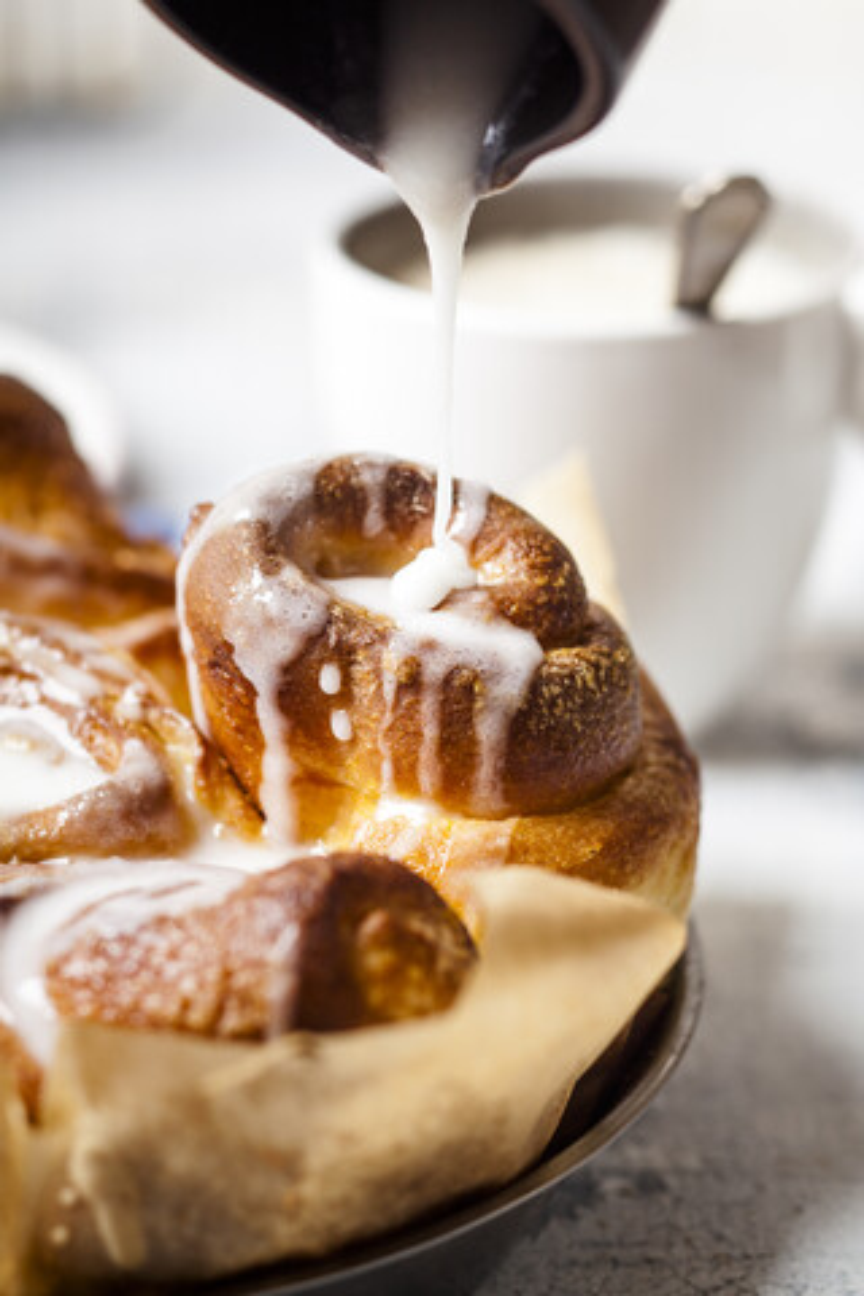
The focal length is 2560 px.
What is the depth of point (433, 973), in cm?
32.4
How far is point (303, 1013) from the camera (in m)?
0.317
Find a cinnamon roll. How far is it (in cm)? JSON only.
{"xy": [433, 684], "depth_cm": 35.3}
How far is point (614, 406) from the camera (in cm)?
49.4
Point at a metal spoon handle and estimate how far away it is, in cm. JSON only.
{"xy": [714, 233], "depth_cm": 47.9}
